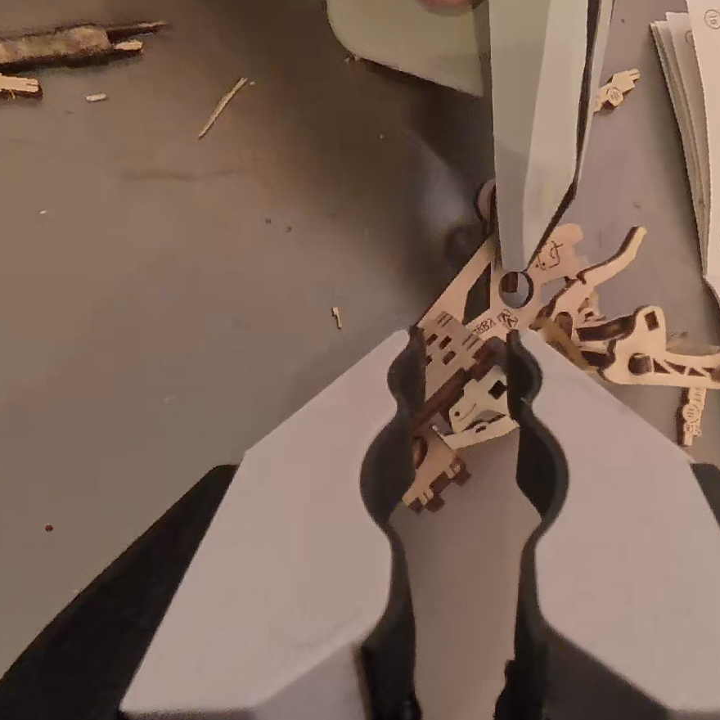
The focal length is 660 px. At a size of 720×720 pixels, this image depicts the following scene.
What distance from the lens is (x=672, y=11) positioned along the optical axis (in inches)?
8.55

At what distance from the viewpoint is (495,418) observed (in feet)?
0.516

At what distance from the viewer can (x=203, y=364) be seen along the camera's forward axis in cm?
17.5

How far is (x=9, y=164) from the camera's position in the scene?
17.8cm

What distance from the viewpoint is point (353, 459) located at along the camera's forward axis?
95 millimetres

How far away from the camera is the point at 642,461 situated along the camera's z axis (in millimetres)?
88

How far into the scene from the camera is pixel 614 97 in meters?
0.203

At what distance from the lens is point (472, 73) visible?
147 millimetres

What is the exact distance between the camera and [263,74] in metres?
0.192
